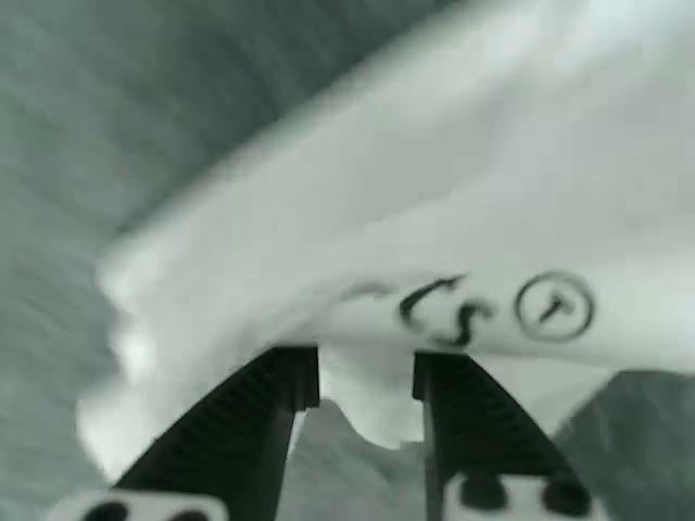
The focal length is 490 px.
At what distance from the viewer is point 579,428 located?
0.504 feet

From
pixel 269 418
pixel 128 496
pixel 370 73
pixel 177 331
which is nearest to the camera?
pixel 128 496

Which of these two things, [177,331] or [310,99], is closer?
[310,99]

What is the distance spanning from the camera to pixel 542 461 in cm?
8.4

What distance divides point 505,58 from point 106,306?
5.33 inches

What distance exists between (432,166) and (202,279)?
0.07 m

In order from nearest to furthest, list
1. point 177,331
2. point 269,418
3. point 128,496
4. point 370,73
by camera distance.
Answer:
point 128,496, point 269,418, point 370,73, point 177,331

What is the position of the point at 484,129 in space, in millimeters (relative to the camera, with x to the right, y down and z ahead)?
(36, -35, 128)

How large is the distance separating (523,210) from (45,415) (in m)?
0.17

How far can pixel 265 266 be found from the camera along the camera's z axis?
14.5 centimetres

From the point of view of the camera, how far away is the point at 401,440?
0.16m

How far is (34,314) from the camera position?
0.516 ft

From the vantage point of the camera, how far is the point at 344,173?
135mm

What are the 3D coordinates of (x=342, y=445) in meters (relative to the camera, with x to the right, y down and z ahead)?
(-0.001, 0.061, 0.163)

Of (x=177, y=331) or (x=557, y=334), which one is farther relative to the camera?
(x=177, y=331)

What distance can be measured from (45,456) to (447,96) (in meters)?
0.18

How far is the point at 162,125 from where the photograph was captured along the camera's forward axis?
135mm

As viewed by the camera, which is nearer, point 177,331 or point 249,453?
point 249,453

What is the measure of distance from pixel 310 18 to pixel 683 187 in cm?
10.6

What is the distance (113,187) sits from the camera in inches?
5.59

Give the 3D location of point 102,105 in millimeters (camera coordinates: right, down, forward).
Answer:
(-66, -43, 135)

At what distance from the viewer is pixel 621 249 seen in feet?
0.43
